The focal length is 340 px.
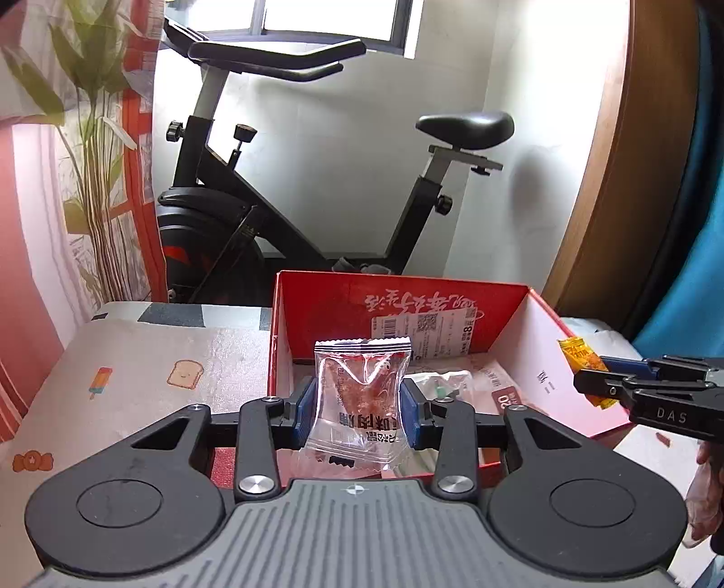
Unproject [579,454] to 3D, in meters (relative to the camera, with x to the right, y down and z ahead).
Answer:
(0.052, 0.035, 0.061)

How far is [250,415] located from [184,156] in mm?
797

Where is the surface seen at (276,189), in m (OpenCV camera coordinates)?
(-0.262, -0.377, 1.036)

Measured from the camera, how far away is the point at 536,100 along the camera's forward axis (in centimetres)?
67.6

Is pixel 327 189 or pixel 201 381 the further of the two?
pixel 327 189

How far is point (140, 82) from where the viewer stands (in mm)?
428

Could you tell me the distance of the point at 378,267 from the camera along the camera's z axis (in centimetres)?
75.1

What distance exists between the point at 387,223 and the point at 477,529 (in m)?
1.149

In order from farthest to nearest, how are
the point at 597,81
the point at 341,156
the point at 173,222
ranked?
the point at 341,156
the point at 173,222
the point at 597,81

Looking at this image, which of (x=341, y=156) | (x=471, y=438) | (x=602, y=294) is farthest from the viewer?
(x=341, y=156)

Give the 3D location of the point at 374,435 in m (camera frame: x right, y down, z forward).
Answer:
(0.007, 0.057, 0.140)

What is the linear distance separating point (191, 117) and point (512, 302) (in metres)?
0.756

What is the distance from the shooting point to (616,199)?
0.519 meters

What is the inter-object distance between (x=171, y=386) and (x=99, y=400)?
0.096 m

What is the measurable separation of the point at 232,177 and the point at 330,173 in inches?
15.19

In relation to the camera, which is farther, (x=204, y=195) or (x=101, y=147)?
(x=204, y=195)

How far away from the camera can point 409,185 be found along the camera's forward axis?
1083 mm

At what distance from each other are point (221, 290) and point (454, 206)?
83.6cm

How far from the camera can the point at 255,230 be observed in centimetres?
79.0

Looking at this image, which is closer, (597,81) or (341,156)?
(597,81)

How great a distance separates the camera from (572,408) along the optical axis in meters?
0.287

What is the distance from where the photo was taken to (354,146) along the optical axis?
0.993 m

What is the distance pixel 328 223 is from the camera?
1.120 metres
